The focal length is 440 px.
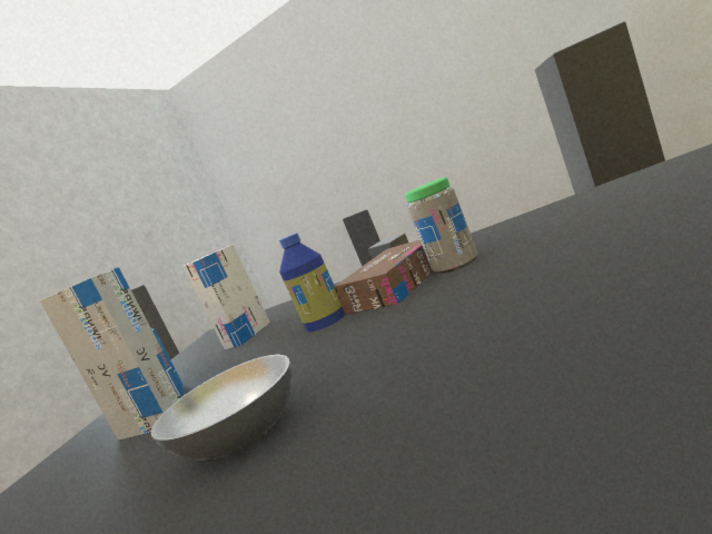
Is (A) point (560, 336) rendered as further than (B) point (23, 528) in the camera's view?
No

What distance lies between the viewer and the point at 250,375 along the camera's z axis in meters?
0.47

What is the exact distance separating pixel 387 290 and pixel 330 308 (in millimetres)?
94

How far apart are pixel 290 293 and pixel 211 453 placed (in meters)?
0.32

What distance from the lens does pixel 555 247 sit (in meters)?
0.57

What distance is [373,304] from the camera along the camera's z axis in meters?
0.64

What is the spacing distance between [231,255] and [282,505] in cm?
56.8

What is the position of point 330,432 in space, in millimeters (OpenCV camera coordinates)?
(-20, 133, 355)

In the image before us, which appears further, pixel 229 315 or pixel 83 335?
pixel 229 315

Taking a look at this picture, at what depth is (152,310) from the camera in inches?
87.08

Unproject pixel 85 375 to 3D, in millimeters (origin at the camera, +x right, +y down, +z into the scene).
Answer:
(-324, 130, 528)

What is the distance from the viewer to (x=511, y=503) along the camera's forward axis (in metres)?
0.22

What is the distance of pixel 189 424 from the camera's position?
432mm

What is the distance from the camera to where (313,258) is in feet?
2.12

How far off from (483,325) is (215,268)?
491mm

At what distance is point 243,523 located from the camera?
0.29 meters

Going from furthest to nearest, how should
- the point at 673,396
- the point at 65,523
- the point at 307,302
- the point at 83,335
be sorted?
1. the point at 307,302
2. the point at 83,335
3. the point at 65,523
4. the point at 673,396
